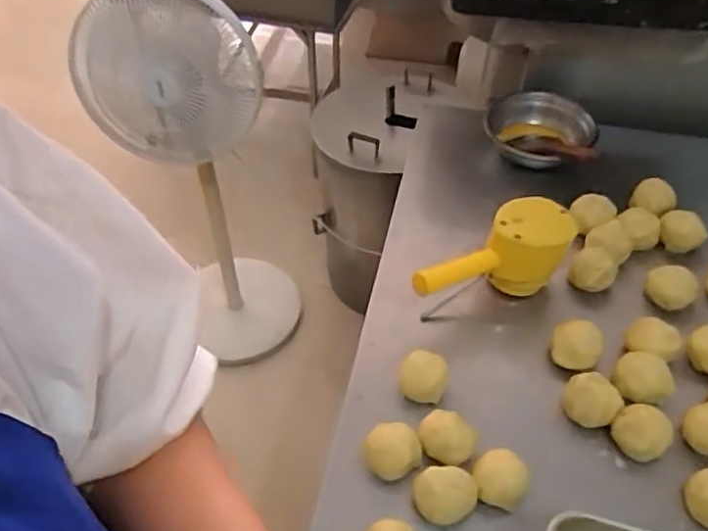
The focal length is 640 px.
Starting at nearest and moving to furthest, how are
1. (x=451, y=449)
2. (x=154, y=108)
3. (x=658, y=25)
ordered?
(x=451, y=449) → (x=658, y=25) → (x=154, y=108)

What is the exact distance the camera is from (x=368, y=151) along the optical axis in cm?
139.4

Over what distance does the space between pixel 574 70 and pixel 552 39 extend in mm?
87

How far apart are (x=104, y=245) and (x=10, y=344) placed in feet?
0.230

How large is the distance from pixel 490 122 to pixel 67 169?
73.4 centimetres

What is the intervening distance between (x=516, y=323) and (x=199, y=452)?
1.885 ft

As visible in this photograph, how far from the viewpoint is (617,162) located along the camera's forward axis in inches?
42.29

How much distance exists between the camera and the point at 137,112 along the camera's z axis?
119.9cm

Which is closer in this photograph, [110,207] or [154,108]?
[110,207]

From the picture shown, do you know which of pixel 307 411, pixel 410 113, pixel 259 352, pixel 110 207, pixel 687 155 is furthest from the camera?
pixel 307 411

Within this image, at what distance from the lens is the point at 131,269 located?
0.318m

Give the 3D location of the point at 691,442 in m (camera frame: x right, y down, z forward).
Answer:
(0.343, 0.180, 0.653)

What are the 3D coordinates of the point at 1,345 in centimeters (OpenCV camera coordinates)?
(-14.5, 3.3, 25.7)

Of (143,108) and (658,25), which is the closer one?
(658,25)

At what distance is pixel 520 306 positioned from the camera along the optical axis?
0.817m

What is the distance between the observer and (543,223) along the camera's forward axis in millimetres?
750

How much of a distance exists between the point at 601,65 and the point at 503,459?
70.6 cm

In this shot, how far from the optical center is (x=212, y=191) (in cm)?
135.0

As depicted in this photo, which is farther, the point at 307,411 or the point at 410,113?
the point at 307,411

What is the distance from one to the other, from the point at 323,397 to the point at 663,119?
46.37 inches

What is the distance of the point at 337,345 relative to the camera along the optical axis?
73.47 inches

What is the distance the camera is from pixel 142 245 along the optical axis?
32.6cm

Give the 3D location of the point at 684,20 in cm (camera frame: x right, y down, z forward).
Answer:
(45.3, -33.7, 89.6)
